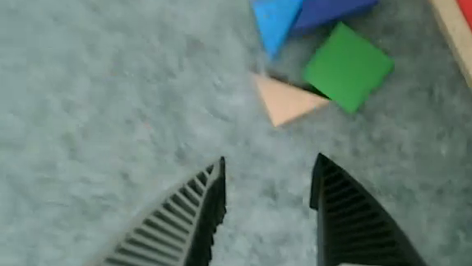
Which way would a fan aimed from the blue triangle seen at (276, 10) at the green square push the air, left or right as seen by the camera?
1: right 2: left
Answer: 1
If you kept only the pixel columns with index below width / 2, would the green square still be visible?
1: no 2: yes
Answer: 1
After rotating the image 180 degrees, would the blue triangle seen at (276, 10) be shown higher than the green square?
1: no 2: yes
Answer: 1
